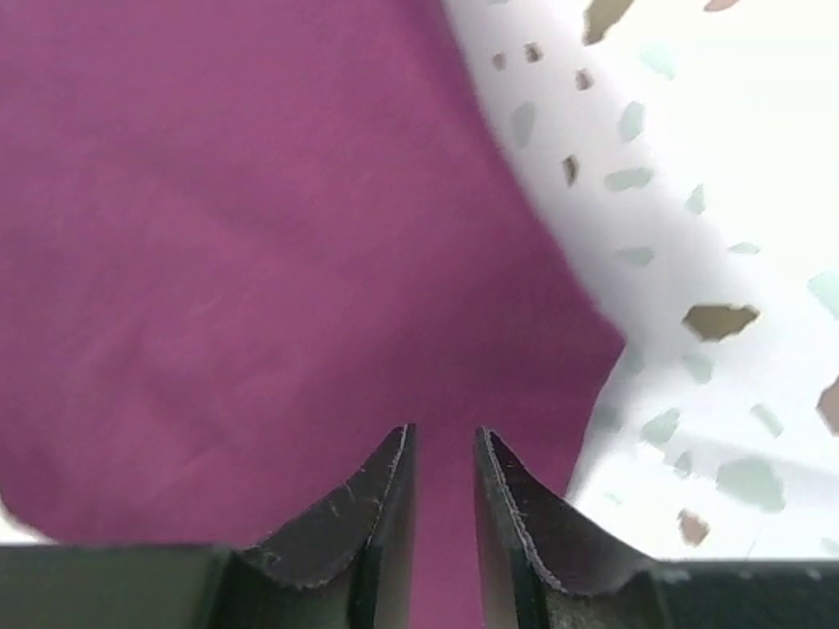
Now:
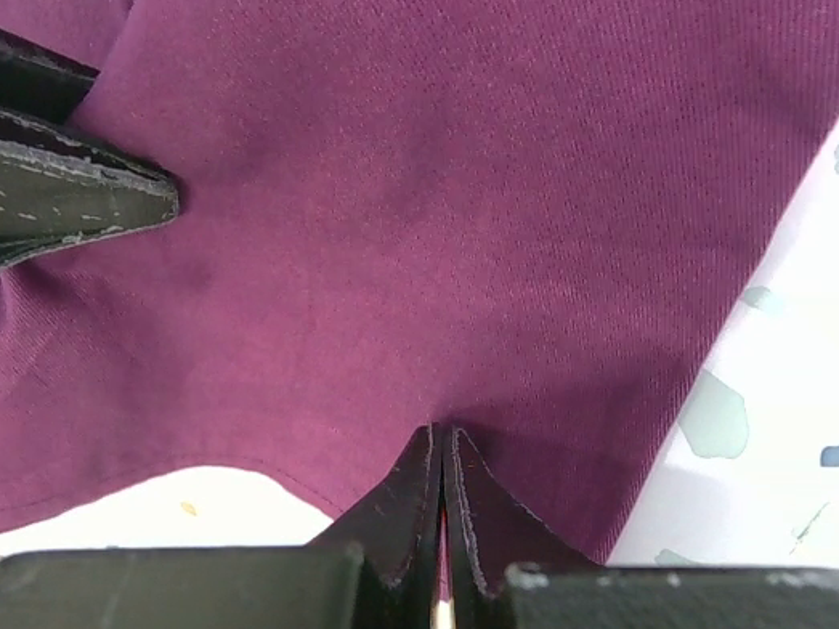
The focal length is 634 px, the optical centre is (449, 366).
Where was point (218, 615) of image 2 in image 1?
on the gripper
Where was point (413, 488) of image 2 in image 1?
on the gripper
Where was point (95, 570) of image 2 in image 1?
on the gripper
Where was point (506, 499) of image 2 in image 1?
on the gripper
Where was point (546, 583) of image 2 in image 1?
on the gripper
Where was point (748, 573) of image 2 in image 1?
on the gripper
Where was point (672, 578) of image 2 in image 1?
on the gripper
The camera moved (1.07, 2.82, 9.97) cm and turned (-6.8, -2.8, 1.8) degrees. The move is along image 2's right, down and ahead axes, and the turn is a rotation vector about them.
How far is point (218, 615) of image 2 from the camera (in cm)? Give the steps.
Match in image 1: it moves with the camera, so can't triangulate
Depth by eye ≈ 3.2 cm
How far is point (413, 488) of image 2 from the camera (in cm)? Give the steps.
Match in image 1: it moves with the camera, so can't triangulate
Depth by eye ≈ 10.3 cm
